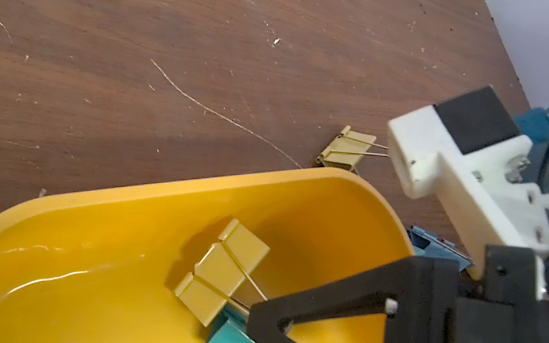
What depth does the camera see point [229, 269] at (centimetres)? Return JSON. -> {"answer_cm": 23.6}
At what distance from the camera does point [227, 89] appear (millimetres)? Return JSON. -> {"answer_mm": 329}
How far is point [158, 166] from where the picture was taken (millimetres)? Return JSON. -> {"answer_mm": 265}
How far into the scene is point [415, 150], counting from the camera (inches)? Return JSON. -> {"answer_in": 8.5}
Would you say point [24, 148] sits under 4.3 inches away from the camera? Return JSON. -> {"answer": false}
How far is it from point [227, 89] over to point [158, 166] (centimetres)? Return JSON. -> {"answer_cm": 9.1}
